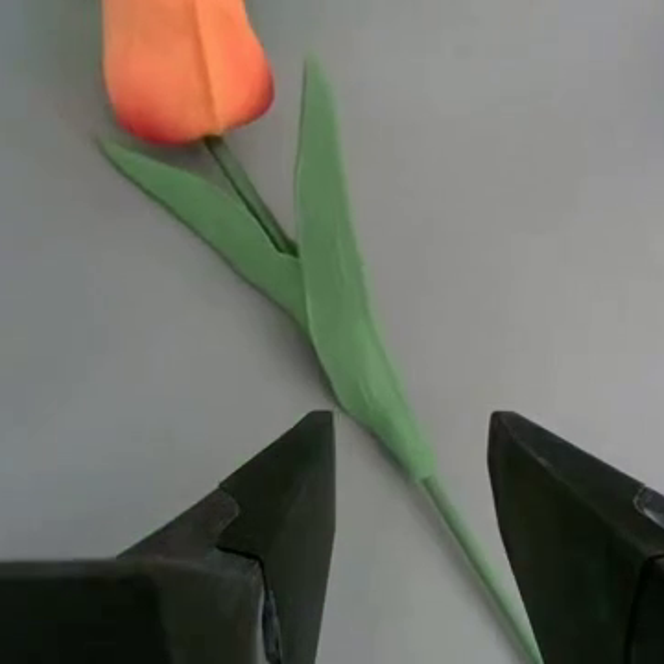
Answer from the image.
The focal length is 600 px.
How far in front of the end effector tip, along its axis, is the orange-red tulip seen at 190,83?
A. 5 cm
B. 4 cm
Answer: B. 4 cm
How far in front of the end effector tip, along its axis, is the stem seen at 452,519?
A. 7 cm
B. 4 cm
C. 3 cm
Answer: B. 4 cm
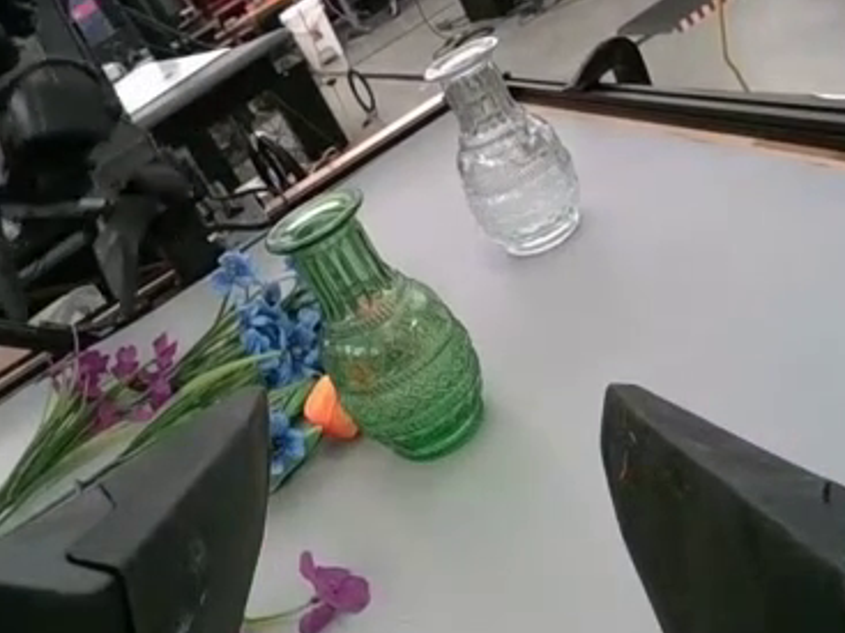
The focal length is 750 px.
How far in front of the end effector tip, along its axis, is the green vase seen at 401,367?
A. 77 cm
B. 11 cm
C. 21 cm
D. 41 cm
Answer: C. 21 cm
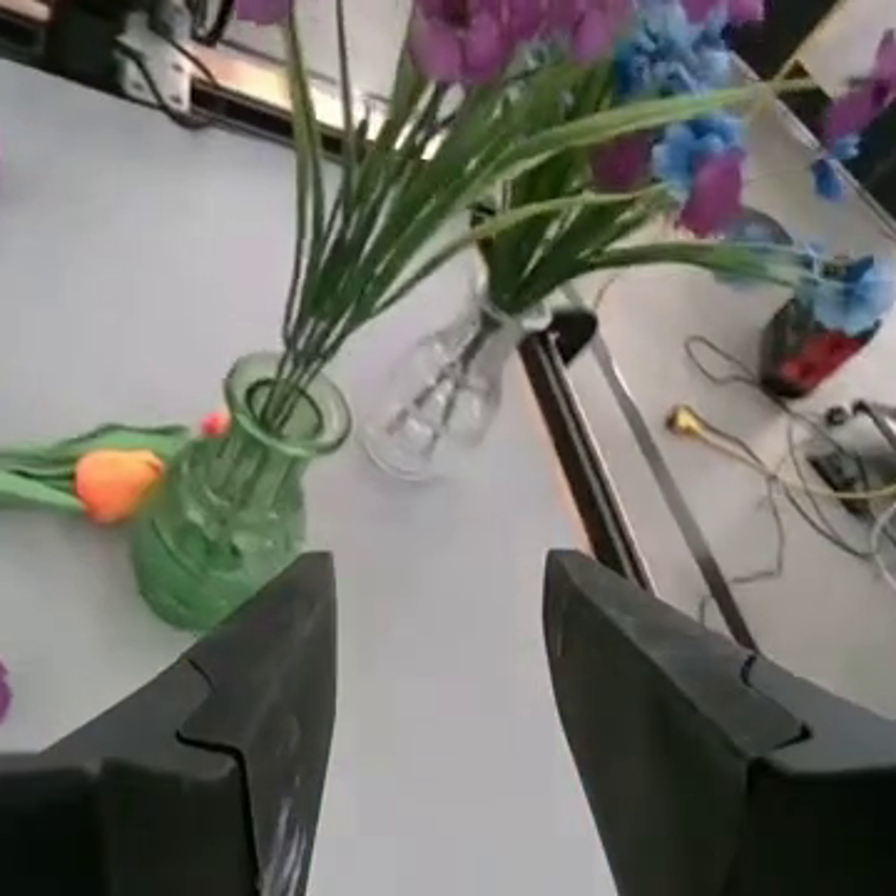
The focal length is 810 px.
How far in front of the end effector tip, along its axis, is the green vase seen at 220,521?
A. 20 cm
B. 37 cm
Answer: A. 20 cm
